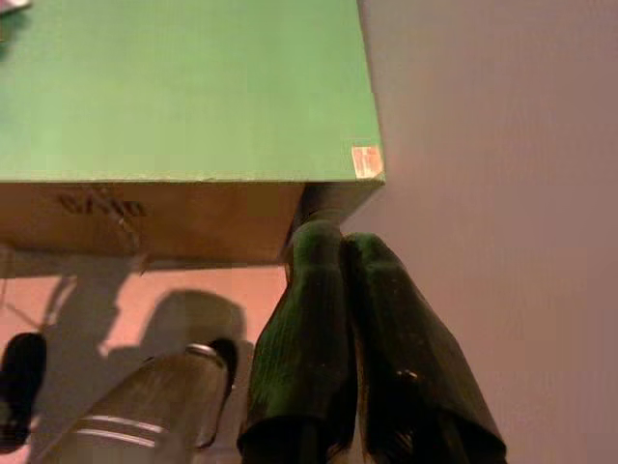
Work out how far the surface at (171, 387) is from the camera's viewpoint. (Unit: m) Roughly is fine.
0.27 m
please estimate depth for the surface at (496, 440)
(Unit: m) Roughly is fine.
0.06 m
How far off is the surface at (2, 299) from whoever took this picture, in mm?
633 mm
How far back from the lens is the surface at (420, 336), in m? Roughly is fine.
0.06 m
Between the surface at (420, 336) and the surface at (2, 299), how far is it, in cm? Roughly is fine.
78 cm
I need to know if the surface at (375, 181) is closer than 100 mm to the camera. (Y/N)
N
